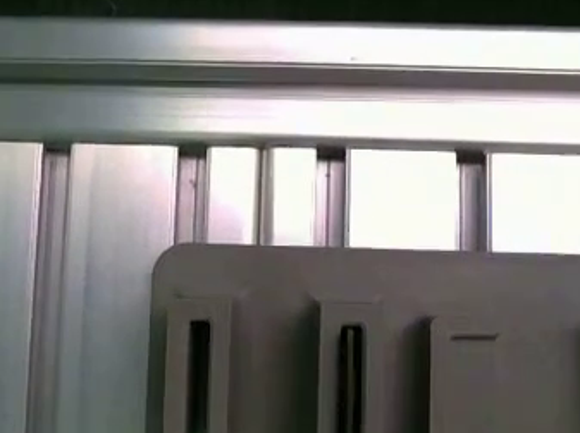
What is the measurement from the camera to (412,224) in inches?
7.55

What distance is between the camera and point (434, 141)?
0.193m

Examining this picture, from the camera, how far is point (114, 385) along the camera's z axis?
18.5 centimetres

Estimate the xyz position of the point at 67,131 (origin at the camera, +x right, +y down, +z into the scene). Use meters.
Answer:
(-0.063, -0.024, 0.189)

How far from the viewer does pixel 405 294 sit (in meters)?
0.184

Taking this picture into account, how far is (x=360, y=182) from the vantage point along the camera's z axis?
7.54 inches

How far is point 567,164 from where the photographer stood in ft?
0.639

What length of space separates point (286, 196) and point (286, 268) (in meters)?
0.021

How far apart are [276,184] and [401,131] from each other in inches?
1.51

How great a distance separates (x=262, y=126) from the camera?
0.192m

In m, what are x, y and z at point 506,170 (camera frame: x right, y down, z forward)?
(0.061, -0.013, 0.194)

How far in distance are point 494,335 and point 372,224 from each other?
0.044 m

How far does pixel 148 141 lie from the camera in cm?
19.1

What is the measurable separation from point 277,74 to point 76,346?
9.4 cm

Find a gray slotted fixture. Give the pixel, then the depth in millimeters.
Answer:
[520,291], 186 millimeters
